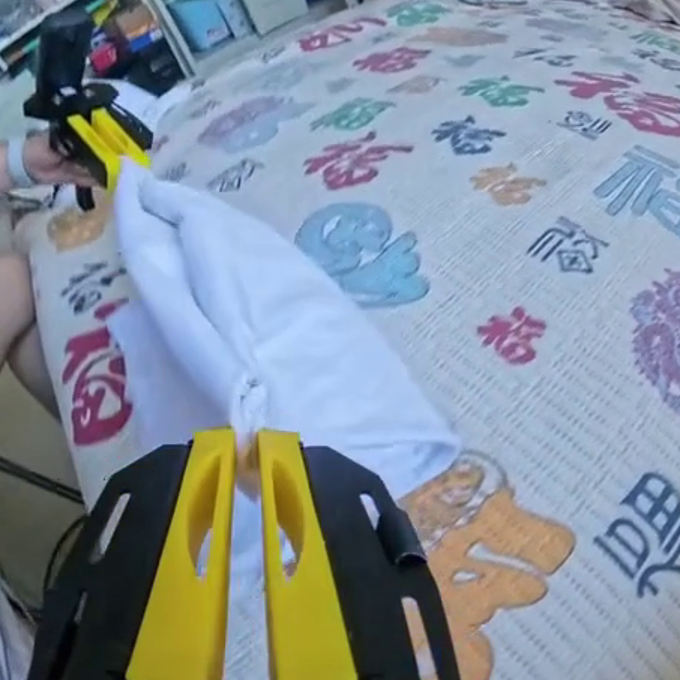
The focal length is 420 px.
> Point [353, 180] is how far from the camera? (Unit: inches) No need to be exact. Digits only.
20
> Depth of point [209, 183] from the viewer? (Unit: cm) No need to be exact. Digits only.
58
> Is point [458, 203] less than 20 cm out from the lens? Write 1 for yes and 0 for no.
0
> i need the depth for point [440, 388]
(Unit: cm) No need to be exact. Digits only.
32
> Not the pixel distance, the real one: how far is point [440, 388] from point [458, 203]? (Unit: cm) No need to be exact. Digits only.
22
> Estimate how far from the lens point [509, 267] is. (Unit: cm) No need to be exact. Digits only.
38
